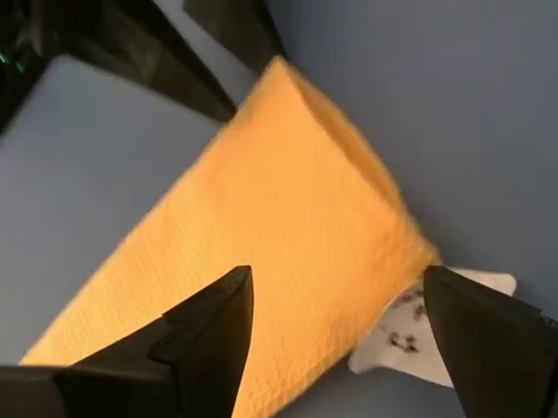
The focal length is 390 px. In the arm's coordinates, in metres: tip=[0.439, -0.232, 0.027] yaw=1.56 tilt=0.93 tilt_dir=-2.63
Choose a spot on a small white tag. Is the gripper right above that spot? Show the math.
Small white tag: at (400, 342)
Going straight down, the gripper lands at: (380, 303)
Offset right in the image: about 0.004 m
Offset up in the image: about -0.013 m
Image right, in the arm's axes = (cos(yaw), sin(yaw)) = (cos(1.56), sin(1.56)) = (0.011, 1.000)
Image up, in the arm's axes = (-sin(yaw), cos(yaw)) = (-1.000, 0.011)
Move = offset right * image right + offset up * image up = 0.004 * (0.011, 1.000) + (-0.013) * (-1.000, 0.011) = (0.013, 0.004) m
Target = tip + move = (0.439, -0.232) + (0.013, 0.004) = (0.452, -0.228) m
Distance to move = sqrt(0.013^2 + 0.004^2) = 0.014 m
Lined up (within 0.02 m)? 0.014 < 0.02, so yes
